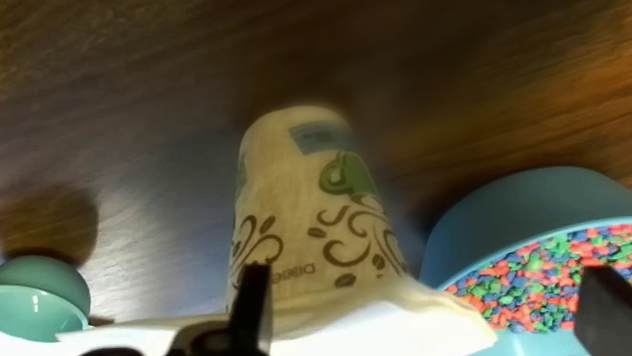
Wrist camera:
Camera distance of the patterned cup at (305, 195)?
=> It's about 23.5 cm away.
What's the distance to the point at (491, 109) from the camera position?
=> Its depth is about 29.9 cm.
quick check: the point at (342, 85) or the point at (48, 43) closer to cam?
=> The point at (48, 43) is in front.
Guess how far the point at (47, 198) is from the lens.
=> Around 30.6 cm.
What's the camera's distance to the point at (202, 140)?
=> That's 28.9 cm.
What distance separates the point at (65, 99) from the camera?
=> Close to 26.1 cm.
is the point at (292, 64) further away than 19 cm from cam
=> yes
